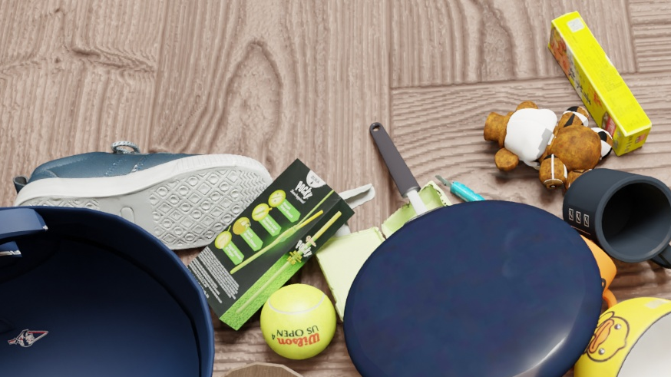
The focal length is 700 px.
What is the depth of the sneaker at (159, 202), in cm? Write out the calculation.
Edge pixels: (13, 178), (247, 206)
True size parallel to the image plane ~ 22.2 cm
Apparent size = sqrt((247 - 13)**2 + (206 - 178)**2) = 236 px
Distance from the camera = focal length * true size / apparent size = 700 * 22.2 / 236 = 65.8 cm
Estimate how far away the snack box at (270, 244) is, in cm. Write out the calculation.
Edge pixels: (208, 304), (328, 185)
True size parallel to the image plane ~ 15.4 cm
Apparent size = sqrt((328 - 208)**2 + (304 - 185)**2) = 169 px
Distance from the camera = focal length * true size / apparent size = 700 * 15.4 / 169 = 63.8 cm
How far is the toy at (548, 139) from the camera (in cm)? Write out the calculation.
Edge pixels: (483, 133), (613, 146)
True size parallel to the image plane ~ 12.2 cm
Apparent size = sqrt((613 - 483)**2 + (146 - 133)**2) = 131 px
Distance from the camera = focal length * true size / apparent size = 700 * 12.2 / 131 = 65.2 cm
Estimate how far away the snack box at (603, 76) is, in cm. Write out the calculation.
Edge pixels: (555, 18), (639, 147)
True size parallel to the image plane ~ 15.0 cm
Apparent size = sqrt((639 - 555)**2 + (147 - 18)**2) = 154 px
Distance from the camera = focal length * true size / apparent size = 700 * 15.0 / 154 = 68.2 cm
